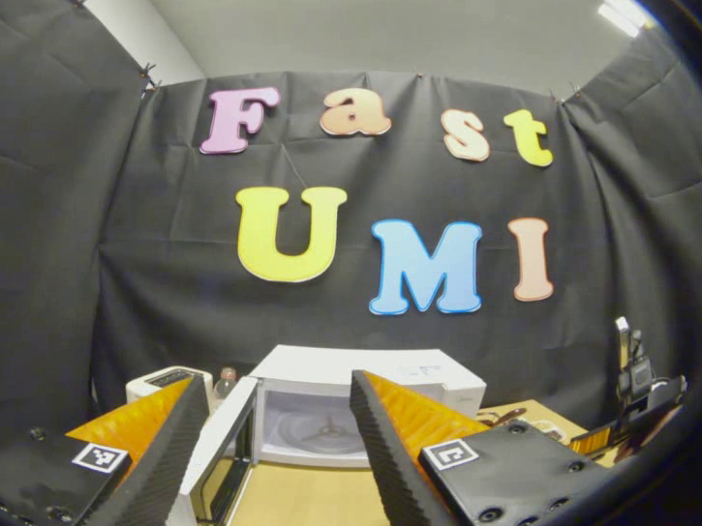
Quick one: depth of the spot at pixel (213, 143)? That's 99.3cm.
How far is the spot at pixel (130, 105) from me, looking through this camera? Roughly 88.4cm from the viewpoint.
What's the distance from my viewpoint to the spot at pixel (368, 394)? Maybe 12.5cm.
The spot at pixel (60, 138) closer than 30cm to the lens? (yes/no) no
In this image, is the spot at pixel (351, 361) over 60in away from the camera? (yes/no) no
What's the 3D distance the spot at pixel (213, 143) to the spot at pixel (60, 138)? It comes to 58.3cm.
